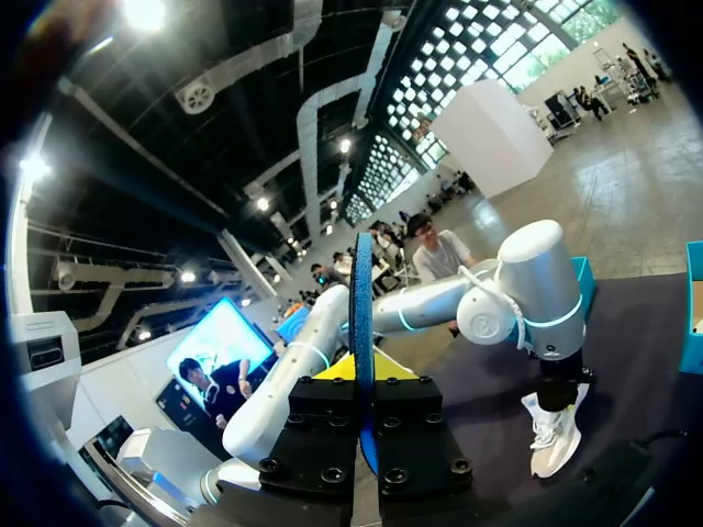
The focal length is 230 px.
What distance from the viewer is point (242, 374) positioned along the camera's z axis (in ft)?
5.535

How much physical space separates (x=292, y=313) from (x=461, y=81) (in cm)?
675.1

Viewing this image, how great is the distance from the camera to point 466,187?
6.702m

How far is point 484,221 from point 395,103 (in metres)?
4.775

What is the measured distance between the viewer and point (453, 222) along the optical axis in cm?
582.5

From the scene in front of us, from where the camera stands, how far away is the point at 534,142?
3.910 m

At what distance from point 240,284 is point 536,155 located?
9301 mm

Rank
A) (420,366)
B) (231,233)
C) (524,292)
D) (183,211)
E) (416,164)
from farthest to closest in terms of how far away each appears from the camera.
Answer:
(416,164)
(231,233)
(183,211)
(420,366)
(524,292)

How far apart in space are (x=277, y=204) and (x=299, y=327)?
5.073m

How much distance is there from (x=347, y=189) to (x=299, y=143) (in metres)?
2.737

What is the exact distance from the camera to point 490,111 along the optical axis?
3737 mm

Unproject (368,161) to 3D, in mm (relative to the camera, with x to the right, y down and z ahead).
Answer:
(56, -3716, 7369)

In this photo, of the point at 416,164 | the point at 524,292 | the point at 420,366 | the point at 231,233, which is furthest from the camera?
the point at 416,164

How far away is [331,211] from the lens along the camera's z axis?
764.4cm

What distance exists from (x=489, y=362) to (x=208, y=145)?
17.724ft

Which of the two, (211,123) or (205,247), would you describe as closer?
(211,123)

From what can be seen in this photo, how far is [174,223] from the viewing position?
3.850 metres

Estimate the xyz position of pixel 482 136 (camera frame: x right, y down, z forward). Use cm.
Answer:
(274.4, -315.7, 432.4)

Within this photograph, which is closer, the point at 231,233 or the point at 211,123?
the point at 211,123

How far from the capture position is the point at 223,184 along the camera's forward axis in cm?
460.8

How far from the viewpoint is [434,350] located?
2.342m

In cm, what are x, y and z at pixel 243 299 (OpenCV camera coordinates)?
(-397.9, 94.6, 666.7)

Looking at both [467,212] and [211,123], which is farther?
[467,212]
